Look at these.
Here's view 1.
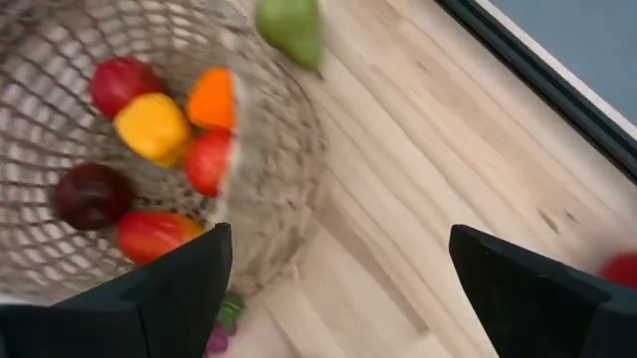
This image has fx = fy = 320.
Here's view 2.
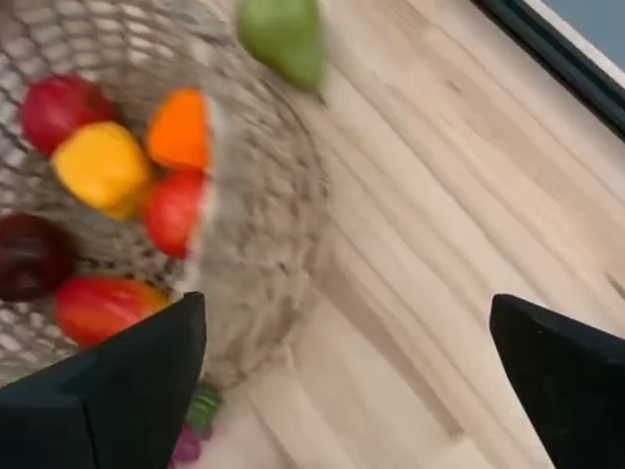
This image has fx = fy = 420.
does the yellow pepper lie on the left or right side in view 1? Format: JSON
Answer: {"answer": "left"}
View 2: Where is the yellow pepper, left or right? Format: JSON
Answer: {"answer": "left"}
